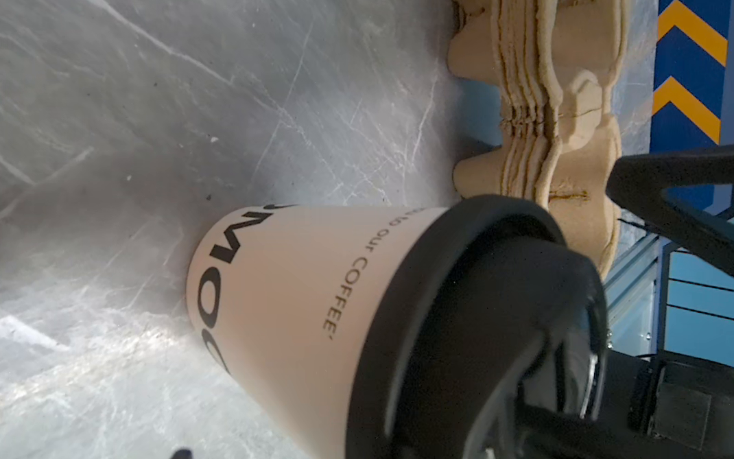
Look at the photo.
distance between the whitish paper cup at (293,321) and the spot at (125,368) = 83 mm
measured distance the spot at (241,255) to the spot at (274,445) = 112 mm
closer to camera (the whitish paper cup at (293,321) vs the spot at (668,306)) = the whitish paper cup at (293,321)
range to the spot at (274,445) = 218 mm
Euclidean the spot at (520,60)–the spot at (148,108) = 172 mm
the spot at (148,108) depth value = 149 mm
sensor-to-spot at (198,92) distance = 162 mm
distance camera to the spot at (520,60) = 231 mm
